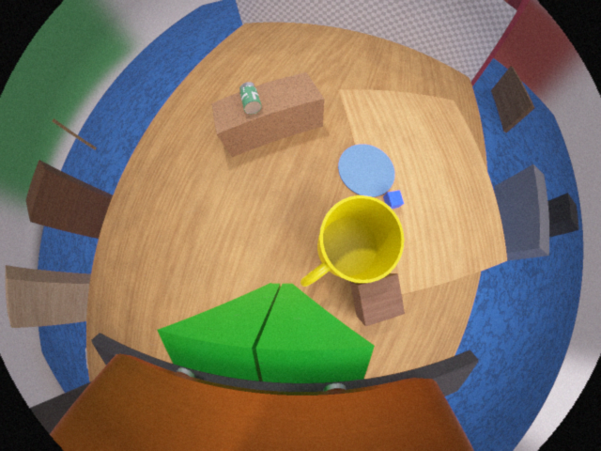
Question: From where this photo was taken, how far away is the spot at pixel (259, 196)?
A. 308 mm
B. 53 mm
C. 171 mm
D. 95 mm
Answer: A

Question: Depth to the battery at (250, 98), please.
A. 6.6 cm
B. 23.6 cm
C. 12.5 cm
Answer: B

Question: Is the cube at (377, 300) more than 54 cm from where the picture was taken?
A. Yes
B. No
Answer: B

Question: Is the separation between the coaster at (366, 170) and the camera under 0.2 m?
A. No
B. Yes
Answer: A

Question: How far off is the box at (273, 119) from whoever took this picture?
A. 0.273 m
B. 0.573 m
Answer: A

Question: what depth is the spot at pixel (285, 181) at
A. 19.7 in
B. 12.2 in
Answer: B

